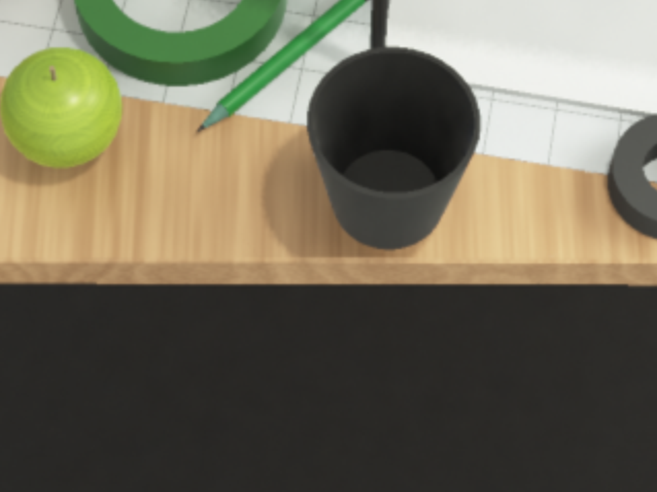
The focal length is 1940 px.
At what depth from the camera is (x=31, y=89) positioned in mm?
935

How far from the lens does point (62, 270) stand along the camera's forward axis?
96.7 cm

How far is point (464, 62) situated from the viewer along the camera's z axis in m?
0.999

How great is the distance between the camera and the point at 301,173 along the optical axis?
97.8 cm

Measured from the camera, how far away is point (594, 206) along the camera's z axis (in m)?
0.971

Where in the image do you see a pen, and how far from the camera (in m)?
(291, 52), 0.997 m
